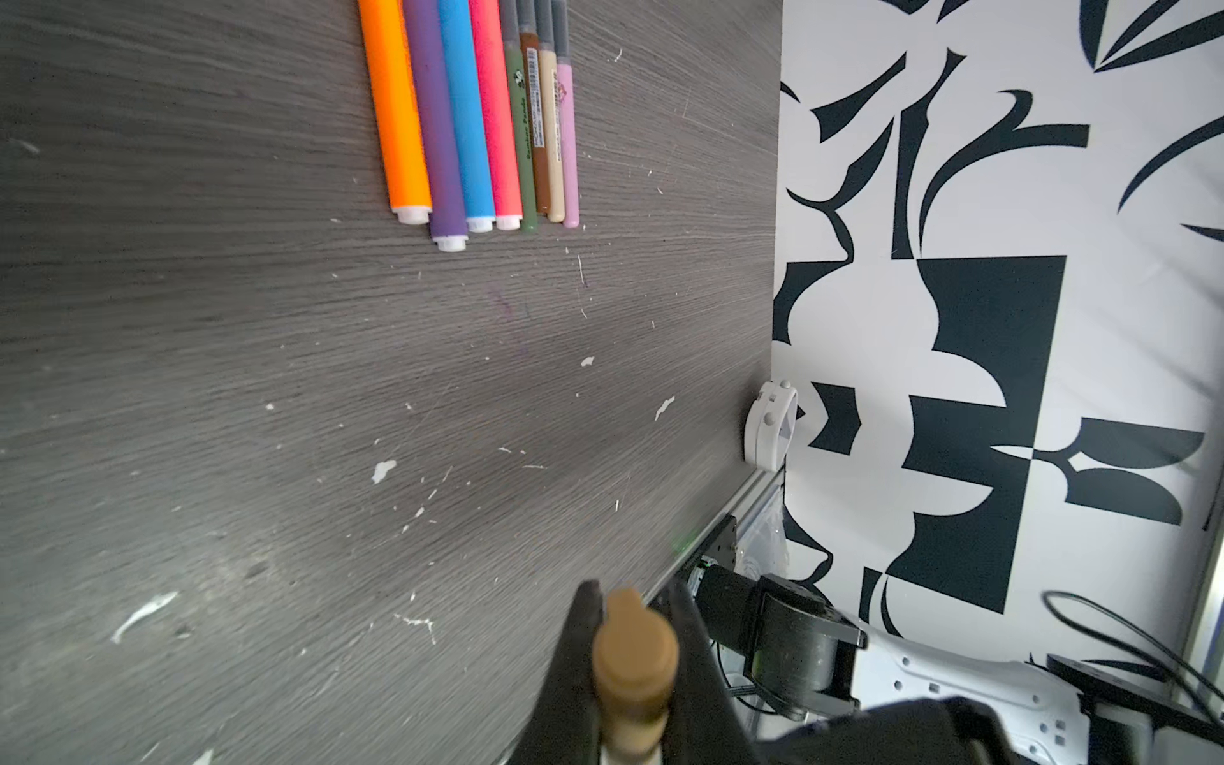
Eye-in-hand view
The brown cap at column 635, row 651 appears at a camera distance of 6.9 cm.
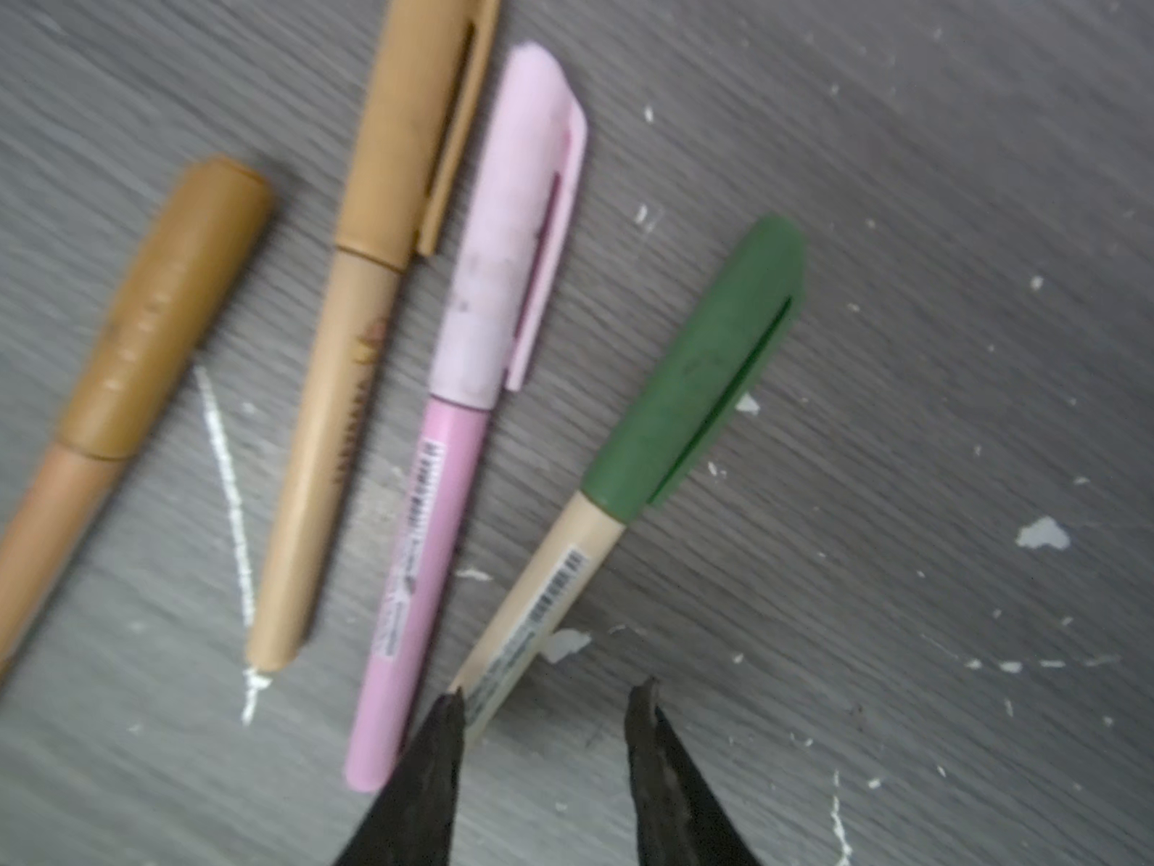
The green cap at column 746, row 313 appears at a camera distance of 8.9 cm.
